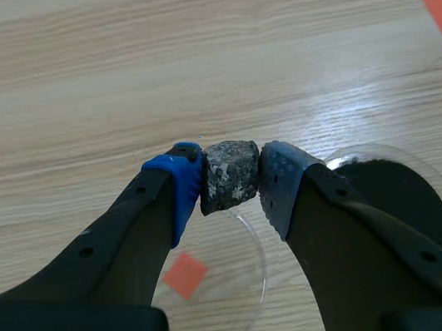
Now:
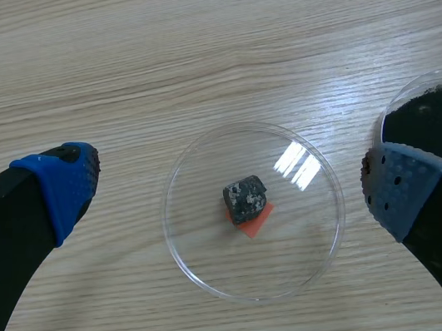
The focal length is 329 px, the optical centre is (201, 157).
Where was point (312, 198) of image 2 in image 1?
[242, 261]
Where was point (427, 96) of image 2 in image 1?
[344, 167]
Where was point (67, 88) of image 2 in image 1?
[29, 154]
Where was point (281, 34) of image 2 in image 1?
[222, 108]
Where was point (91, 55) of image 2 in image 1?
[53, 123]
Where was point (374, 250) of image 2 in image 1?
[296, 310]
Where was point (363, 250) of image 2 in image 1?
[285, 310]
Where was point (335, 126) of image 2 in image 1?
hidden
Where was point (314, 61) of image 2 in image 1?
[249, 134]
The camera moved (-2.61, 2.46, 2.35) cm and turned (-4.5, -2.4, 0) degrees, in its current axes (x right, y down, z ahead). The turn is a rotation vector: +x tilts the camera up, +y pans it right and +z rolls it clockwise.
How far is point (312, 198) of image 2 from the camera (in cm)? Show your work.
Match in image 1: (242, 261)
Lens distortion: small
Without the rotation = (242, 261) rotated by (4.5, 2.4, 0) degrees = (255, 234)
Parallax in x = 255 - 312 = -57 px
Pixels from centre = 255 - 201 = 54 px
Depth = (focal length * move right - pixels from centre * move ahead) / parallax = (329 * (-2.61) - 54 * 2.35) / (-57) = (-858.69 - 126.9) / (-57) = -985.59 / (-57) = 17.3 cm
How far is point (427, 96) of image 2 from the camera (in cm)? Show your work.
Match in image 1: (344, 167)
Lens distortion: small
Without the rotation = (344, 167) rotated by (4.5, 2.4, 0) degrees = (361, 141)
Parallax in x = 361 - 427 = -66 px
Pixels from centre = 361 - 201 = 160 px
Depth = (focal length * move right - pixels from centre * move ahead) / parallax = (329 * (-2.61) - 160 * 2.35) / (-66) = (-858.69 - 376) / (-66) = -1234.69 / (-66) = 18.7 cm
